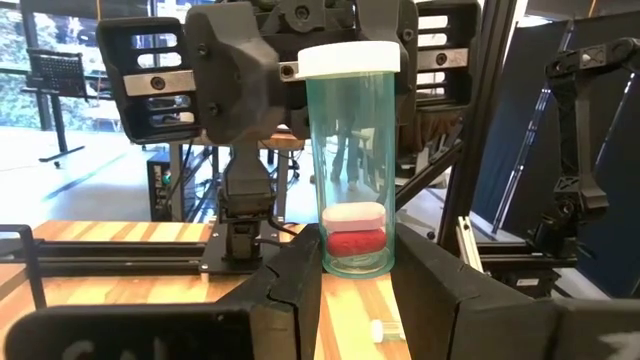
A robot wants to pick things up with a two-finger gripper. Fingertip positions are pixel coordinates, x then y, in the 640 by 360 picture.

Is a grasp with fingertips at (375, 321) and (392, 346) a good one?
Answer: Yes

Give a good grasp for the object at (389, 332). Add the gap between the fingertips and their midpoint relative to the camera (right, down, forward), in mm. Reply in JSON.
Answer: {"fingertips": [[370, 317], [391, 353]], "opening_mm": 63, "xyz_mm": [74, 197, 421]}

